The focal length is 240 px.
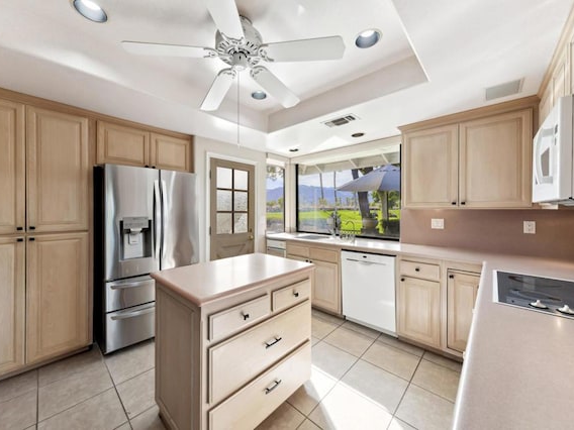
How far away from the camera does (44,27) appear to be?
1450 mm

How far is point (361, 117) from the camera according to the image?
2.50 meters

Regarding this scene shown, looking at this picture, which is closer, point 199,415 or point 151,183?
point 199,415

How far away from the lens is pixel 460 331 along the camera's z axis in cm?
220

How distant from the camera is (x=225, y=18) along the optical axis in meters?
1.13

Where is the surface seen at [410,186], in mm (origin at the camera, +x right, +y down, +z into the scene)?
(1415, -334, 2798)

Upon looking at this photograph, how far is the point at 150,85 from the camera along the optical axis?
6.46 feet

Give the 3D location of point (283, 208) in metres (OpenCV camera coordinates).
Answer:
(-0.09, -0.13, 4.47)

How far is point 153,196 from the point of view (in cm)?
243

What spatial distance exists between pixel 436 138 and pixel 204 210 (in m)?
2.88

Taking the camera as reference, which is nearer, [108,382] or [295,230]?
[108,382]

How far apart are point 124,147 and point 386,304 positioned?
3.32m

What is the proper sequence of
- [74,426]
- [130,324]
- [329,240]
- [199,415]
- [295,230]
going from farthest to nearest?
[295,230], [329,240], [130,324], [74,426], [199,415]

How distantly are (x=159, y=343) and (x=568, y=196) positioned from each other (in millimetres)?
2293

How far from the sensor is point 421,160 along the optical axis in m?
2.71

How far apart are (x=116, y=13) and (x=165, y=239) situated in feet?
6.23

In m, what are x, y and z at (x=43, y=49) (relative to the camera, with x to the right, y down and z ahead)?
(-1.56, -1.06, 1.45)

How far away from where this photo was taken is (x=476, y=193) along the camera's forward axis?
2.39 m

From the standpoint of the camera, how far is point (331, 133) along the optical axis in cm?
302

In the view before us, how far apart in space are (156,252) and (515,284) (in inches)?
115

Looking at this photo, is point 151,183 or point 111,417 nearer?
point 111,417

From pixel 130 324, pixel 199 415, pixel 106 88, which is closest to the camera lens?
pixel 199 415

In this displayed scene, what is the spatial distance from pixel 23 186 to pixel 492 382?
3080 mm
